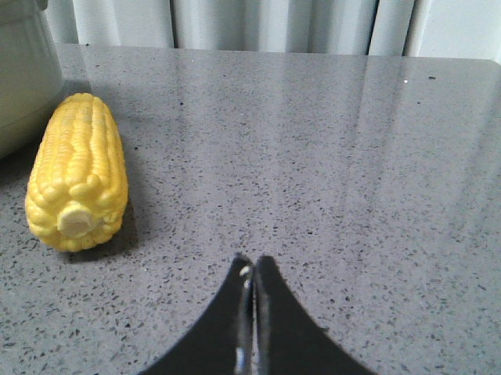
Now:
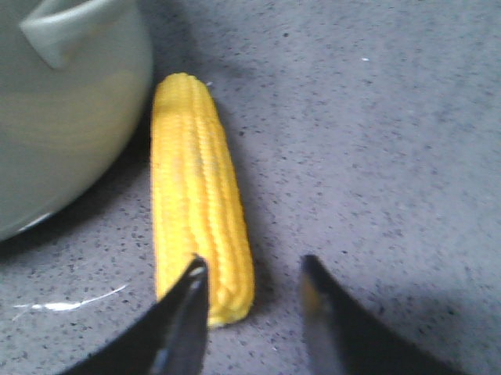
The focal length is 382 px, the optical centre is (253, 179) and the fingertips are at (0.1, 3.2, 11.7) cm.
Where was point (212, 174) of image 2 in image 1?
[99, 125]
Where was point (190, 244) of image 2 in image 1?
[66, 151]
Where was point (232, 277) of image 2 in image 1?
[104, 171]
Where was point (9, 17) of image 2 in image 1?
out of view
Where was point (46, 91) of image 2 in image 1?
out of view
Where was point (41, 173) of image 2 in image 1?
out of view
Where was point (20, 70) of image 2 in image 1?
out of view
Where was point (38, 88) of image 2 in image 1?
out of view
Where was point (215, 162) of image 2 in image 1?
[104, 124]
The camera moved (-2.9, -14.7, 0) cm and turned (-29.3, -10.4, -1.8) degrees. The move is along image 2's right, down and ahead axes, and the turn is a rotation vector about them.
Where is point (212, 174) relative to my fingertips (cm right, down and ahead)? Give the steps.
Same point in image 1: (99, 125)
Lens distortion: small
Without the rotation = (99, 125) rotated by (29.3, 10.4, 1.8) degrees = (155, -106)
Parallax in y = -106 - 174 = -280 px
Pixels from centre = -106 - 179 = -285 px
Depth = (focal length · move down - pixels from centre · move ahead) / parallax = (382 · (-14.7) - (-285) · 0) / (-280) = (-5615.4 - 0) / (-280) = -5615.4 / (-280) = 20.1 cm
Right of the camera = (x - centre x) · depth / focal length = (212 - 253) · 20.1 / 382 = -2.2 cm
Down from the camera = (y - centre y) · depth / focal length = (174 - 179) · 20.1 / 382 = -0.3 cm
From the fingertips = (right, down, depth) - fingertips = (-2.2, -0.3, 20.1) - (0.1, 3.2, 11.7) = (-2.3, -3.5, 8.4) cm
Between the fingers? no
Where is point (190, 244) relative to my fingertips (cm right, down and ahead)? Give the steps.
Same point in image 1: (66, 151)
Lens distortion: small
Without the rotation = (66, 151) rotated by (29.3, 10.4, 1.8) degrees = (125, -69)
Parallax in y = -69 - 244 = -313 px
Pixels from centre = -69 - 179 = -248 px
Depth = (focal length · move down - pixels from centre · move ahead) / parallax = (382 · (-14.7) - (-248) · 0) / (-313) = (-5615.4 - 0) / (-313) = -5615.4 / (-313) = 17.9 cm
Right of the camera = (x - centre x) · depth / focal length = (190 - 253) · 17.9 / 382 = -3.0 cm
Down from the camera = (y - centre y) · depth / focal length = (244 - 179) · 17.9 / 382 = 3.0 cm
From the fingertips = (right, down, depth) - fingertips = (-3.0, 3.0, 17.9) - (0.1, 3.2, 11.7) = (-3.1, -0.2, 6.2) cm
Between the fingers? no
